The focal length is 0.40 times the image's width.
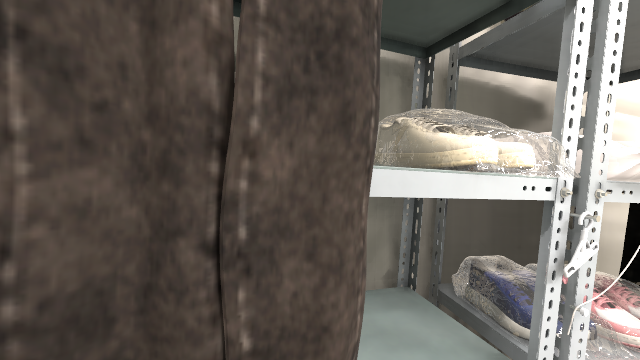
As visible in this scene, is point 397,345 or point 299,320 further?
point 397,345

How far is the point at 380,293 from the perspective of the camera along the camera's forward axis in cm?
77.1

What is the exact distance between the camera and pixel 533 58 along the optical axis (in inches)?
32.09

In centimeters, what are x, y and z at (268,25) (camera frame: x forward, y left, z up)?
(22.1, 4.2, 12.7)

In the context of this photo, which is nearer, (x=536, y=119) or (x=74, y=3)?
(x=74, y=3)

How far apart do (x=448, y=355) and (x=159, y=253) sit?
56.8 cm

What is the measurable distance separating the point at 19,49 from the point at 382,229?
2.676ft

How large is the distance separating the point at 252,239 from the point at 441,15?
673mm

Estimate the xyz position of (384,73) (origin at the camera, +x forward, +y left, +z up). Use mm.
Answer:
(808, -194, 320)

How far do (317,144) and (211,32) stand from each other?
11.9 centimetres

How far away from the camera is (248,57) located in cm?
21.3

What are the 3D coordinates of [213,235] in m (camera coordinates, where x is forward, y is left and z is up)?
(0.221, 0.087, -0.046)

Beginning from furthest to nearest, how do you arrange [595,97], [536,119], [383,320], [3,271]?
[536,119]
[383,320]
[595,97]
[3,271]

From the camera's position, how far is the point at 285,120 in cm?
22.6

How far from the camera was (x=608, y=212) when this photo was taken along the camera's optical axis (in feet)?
3.968

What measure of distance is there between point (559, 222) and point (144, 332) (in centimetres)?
58.1

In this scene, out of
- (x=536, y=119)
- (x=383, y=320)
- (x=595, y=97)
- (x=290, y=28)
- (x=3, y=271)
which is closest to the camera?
(x=3, y=271)

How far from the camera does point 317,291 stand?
23.6 cm

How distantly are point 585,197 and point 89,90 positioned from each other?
0.679 metres

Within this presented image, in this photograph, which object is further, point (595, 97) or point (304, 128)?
point (595, 97)

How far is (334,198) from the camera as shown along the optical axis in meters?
0.233

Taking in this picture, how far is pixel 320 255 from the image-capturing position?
0.235 metres

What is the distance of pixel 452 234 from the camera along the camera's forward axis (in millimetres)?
936
